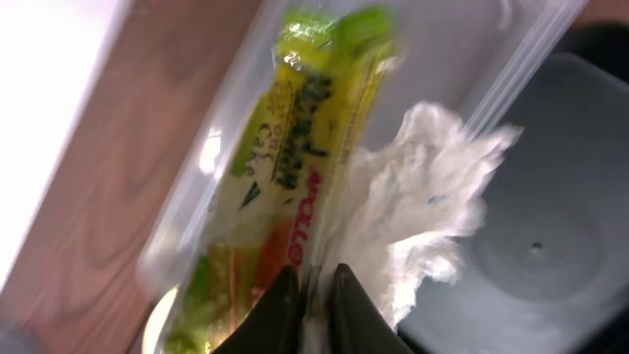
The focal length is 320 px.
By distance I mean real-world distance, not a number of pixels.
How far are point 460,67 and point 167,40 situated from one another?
270 millimetres

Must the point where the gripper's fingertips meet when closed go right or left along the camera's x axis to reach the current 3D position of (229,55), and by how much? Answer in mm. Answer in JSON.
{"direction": "left", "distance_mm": 76}

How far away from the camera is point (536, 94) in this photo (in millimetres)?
228

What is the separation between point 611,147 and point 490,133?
77mm

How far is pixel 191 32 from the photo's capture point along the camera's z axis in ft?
1.000

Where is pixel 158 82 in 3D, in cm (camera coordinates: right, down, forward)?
(-15.5, -9.4, 32.1)

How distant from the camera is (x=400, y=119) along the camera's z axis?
25.3 centimetres

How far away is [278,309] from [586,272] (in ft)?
0.876

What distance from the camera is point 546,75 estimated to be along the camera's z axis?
22.4 centimetres

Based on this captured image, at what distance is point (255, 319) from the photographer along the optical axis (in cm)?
6.2

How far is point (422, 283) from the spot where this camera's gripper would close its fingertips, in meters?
0.202

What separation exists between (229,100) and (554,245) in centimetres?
29.3

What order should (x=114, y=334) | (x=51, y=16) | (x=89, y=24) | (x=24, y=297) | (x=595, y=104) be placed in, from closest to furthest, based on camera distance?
1. (x=595, y=104)
2. (x=51, y=16)
3. (x=89, y=24)
4. (x=114, y=334)
5. (x=24, y=297)

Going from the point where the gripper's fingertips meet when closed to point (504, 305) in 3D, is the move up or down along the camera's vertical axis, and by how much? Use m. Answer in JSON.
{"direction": "down", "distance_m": 0.067}

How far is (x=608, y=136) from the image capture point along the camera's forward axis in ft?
0.715

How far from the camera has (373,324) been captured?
60mm

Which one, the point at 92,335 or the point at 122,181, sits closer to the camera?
the point at 122,181

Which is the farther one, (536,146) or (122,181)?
(122,181)

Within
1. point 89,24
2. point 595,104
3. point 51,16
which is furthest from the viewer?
point 89,24

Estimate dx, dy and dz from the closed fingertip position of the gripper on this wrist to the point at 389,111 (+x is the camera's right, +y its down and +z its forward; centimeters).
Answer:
(6.2, -8.6, 16.0)

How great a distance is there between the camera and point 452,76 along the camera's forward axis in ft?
0.788

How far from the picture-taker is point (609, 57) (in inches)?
8.40

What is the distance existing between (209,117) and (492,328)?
30.7 cm

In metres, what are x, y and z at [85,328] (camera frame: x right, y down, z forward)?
(-0.278, 0.188, 0.387)

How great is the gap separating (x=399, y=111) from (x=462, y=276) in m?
0.142

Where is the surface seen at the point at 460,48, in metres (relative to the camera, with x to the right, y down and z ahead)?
(0.111, -0.095, 0.237)

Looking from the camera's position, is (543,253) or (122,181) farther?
(122,181)
